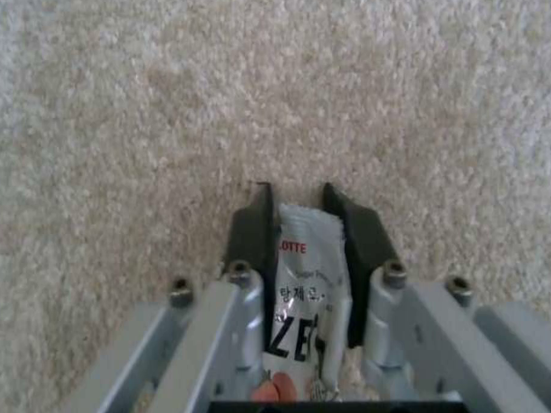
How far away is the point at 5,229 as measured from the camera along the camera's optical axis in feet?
0.416

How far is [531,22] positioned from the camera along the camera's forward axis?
0.137 metres

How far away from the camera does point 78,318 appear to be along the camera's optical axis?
0.122 meters

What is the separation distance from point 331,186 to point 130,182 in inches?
3.46

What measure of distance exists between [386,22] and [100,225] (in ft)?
0.475

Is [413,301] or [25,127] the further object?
[25,127]

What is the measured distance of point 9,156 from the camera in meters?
0.130

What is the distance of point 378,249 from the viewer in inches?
3.69

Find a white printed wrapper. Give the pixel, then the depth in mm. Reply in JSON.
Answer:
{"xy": [308, 264], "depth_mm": 108}

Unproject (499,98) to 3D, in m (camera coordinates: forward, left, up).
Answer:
(0.131, -0.101, 0.036)

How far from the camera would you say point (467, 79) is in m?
0.132

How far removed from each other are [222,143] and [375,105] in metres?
0.071

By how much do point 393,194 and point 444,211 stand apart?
0.023m

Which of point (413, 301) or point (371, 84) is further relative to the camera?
point (371, 84)

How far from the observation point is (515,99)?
0.131 meters

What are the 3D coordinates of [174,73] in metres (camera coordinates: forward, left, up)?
(0.133, 0.046, 0.045)

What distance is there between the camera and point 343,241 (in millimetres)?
103
